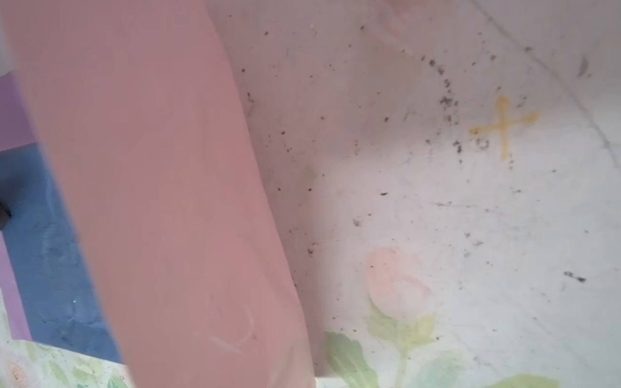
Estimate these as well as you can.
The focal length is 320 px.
[request] I'd like to know the distance between the point at (2, 68) and the point at (460, 43). (Unit: meters)
[reply] Estimated: 0.370 m.
[request] Quick one: the point at (48, 372) nearer the lens than the point at (411, 175)? True or false?
[reply] False.
[request] I'd like to know which is nearer the camera: the point at (318, 306) or the point at (2, 68).
[reply] the point at (318, 306)
[request] The point at (454, 347) — depth in meters?
[reply] The point at (454, 347) sits about 0.191 m away.
[request] need distance the point at (454, 347) to the point at (529, 301)
(Unit: meters)
[reply] Somewhere around 0.043 m.
[request] I'd like the distance from the camera to the point at (529, 301). (Unit: meters)
[reply] The depth is 0.178 m.
[request] Please tell me the depth of the point at (460, 43) as seen from the camera. (Unit: meters)
[reply] Estimated at 0.175 m.
